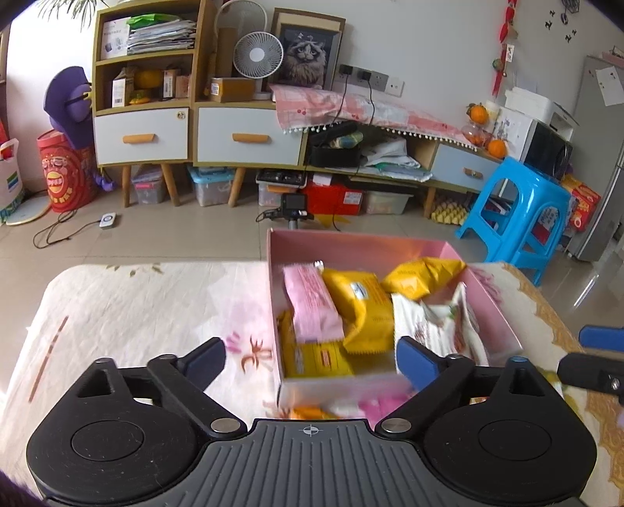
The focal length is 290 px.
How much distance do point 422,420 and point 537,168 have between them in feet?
5.39

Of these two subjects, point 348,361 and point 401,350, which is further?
point 348,361

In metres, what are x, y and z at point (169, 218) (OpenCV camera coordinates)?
(-0.522, -0.189, 0.964)

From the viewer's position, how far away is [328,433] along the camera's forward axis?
0.189 ft

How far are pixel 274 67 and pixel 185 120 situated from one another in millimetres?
364

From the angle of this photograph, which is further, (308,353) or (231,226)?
(231,226)

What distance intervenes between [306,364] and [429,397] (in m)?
0.16

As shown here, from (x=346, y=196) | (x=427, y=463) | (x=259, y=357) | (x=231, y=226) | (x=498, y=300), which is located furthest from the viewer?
(x=346, y=196)

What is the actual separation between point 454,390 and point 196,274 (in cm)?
30.2

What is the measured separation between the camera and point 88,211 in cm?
91.1

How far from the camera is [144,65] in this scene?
2.520 feet

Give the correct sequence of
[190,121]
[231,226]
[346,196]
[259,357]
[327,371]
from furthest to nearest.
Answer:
[346,196] > [231,226] > [190,121] > [259,357] > [327,371]

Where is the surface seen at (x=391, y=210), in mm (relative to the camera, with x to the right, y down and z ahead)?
(352, -266, 1236)

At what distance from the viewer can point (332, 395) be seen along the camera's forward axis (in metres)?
0.21

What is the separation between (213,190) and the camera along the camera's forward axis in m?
1.04

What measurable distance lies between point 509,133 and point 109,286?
1642mm

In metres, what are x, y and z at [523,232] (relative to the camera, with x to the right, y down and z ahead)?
(0.804, -0.144, 0.884)

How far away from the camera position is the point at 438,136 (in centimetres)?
100.1

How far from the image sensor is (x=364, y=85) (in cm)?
106.2

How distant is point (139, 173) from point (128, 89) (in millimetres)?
341

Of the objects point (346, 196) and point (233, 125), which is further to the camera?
point (346, 196)

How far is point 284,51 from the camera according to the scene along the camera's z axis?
2.977 ft

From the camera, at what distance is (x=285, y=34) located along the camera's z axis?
85.6 cm
